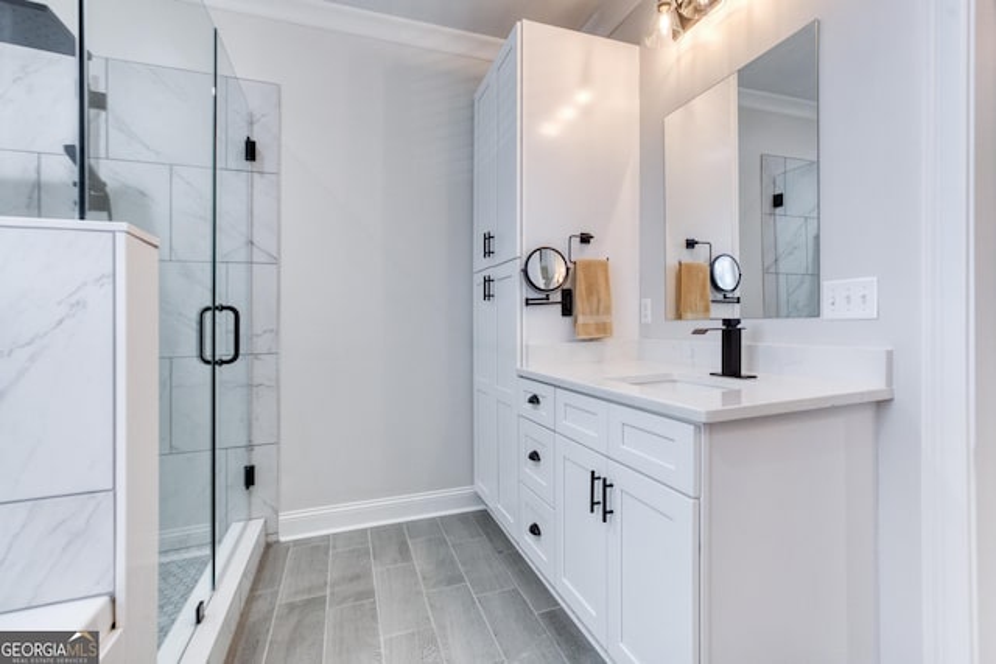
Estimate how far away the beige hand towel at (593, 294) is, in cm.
189.6
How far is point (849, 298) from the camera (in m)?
1.228
